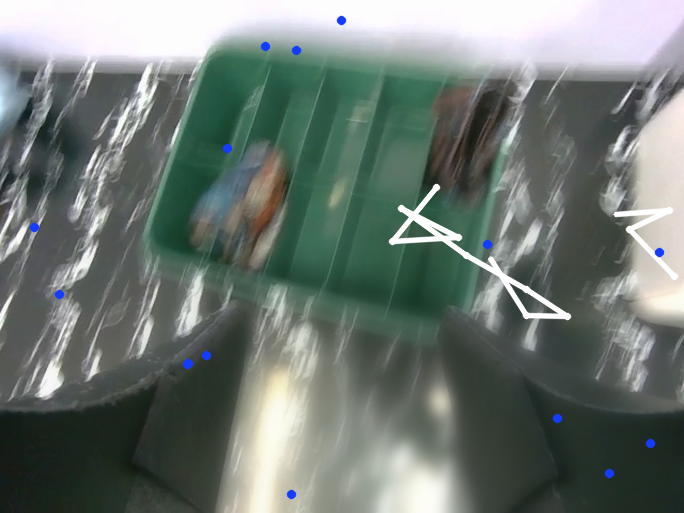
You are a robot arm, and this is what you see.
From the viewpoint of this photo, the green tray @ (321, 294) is 15.2 inches away.
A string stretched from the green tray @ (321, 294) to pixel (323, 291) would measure 0.7 inches.
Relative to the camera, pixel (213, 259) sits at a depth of 15.6 inches.
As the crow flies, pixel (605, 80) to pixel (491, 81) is 6.3 inches.
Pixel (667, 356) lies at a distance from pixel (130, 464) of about 17.8 inches.
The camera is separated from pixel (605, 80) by 17.0 inches.
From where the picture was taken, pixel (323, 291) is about 16.0 inches away.
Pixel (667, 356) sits 14.8 inches from the camera.
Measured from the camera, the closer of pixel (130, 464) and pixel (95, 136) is pixel (130, 464).
